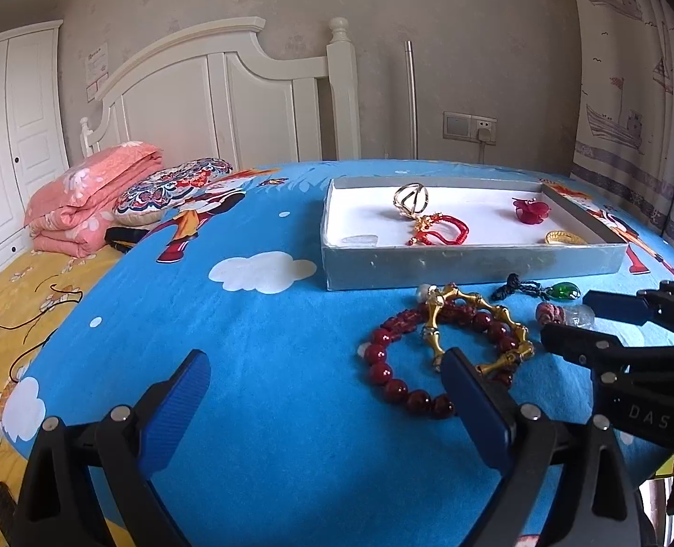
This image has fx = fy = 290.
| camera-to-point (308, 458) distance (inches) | 4.0 |
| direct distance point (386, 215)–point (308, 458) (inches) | 9.4 |
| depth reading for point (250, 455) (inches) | 4.0 |
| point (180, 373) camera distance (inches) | 3.4 |
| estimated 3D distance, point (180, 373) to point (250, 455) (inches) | 1.9 |
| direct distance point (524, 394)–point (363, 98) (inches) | 35.2 |
